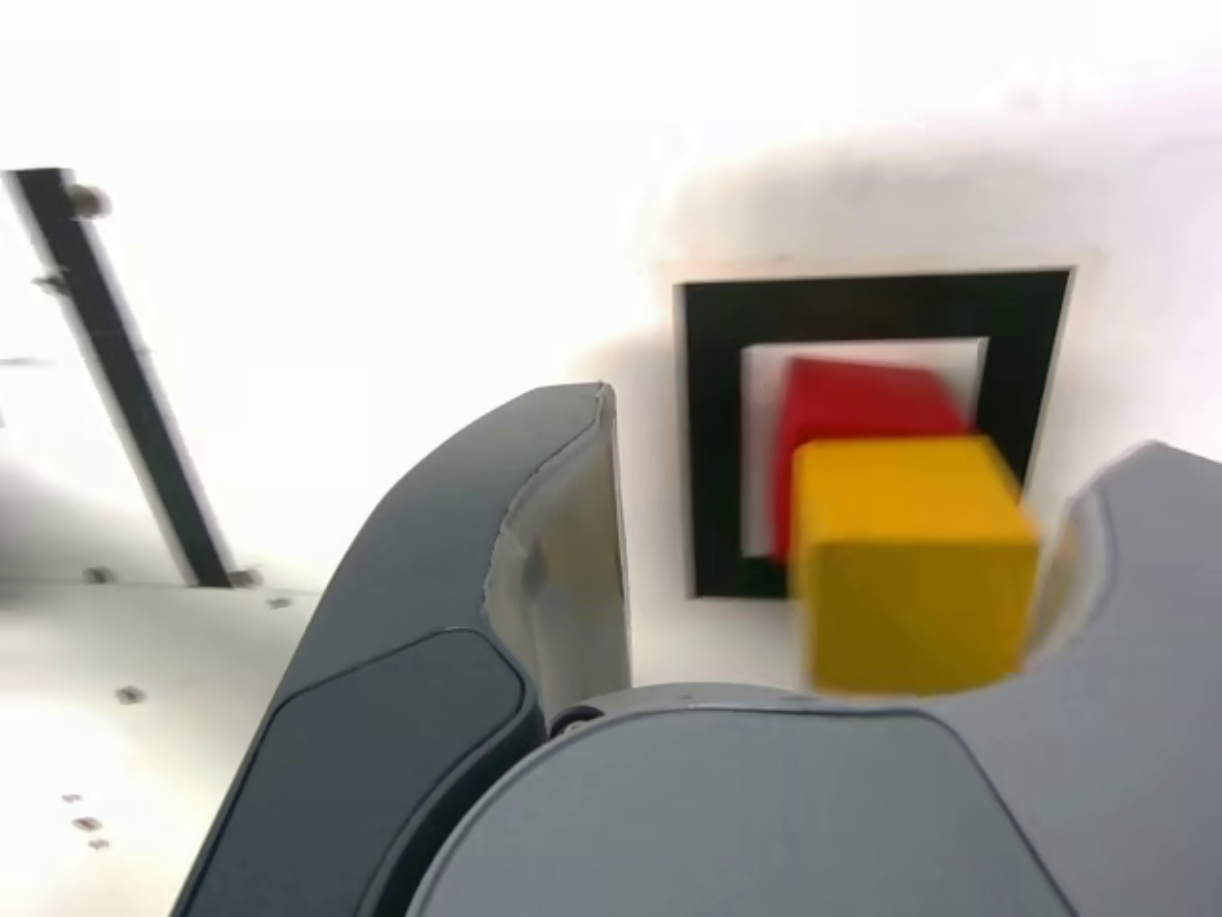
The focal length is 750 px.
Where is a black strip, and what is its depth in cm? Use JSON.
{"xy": [90, 297], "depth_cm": 22.8}
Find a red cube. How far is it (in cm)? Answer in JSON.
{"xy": [837, 400], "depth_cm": 18.3}
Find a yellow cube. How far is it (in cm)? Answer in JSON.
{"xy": [913, 539], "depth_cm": 13.6}
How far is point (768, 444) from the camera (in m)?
0.217
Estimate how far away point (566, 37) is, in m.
0.174
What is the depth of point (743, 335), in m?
0.202
